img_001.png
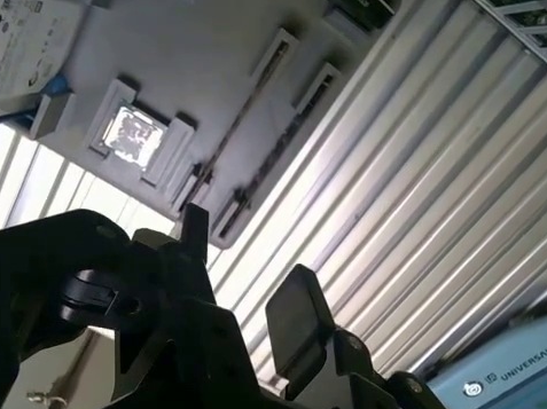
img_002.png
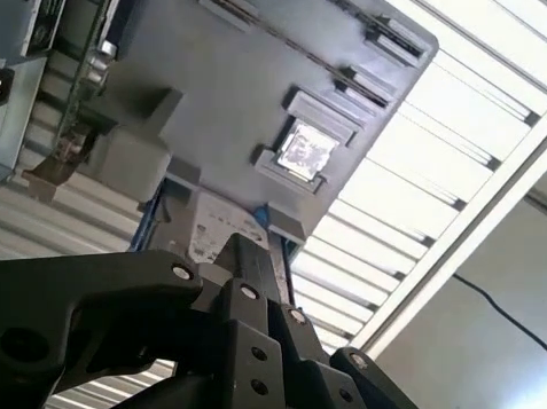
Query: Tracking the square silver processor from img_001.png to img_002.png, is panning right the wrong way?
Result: No.
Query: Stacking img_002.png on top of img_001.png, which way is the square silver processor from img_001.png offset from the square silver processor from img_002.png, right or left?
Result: Left.
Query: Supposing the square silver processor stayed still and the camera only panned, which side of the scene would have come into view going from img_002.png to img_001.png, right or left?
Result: Right.
